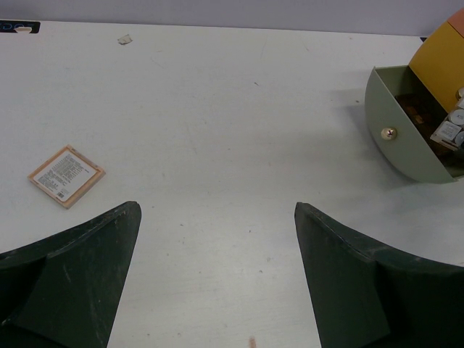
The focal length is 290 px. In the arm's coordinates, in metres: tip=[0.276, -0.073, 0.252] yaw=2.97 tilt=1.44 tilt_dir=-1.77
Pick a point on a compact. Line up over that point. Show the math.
Compact: at (66, 176)
Where the gripper would land: (189, 291)
Error right in the picture ≈ -0.178 m
Error up in the picture ≈ 0.138 m
Picture right, in the arm's axes = (cos(yaw), sin(yaw)) = (cos(2.97), sin(2.97)) = (-0.985, 0.171)
Picture up, in the arm's axes = (-sin(yaw), cos(yaw)) = (-0.171, -0.985)
Move = error right * picture right + error up * picture up = -0.178 * (-0.985, 0.171) + 0.138 * (-0.171, -0.985) = (0.152, -0.166) m
New position = tip + move = (0.276, -0.073) + (0.152, -0.166) = (0.428, -0.239) m
Length of the move = sqrt(0.152^2 + (-0.166)^2) = 0.225 m
Already lined up (within 0.02 m)? 0.225 >= 0.02, so no
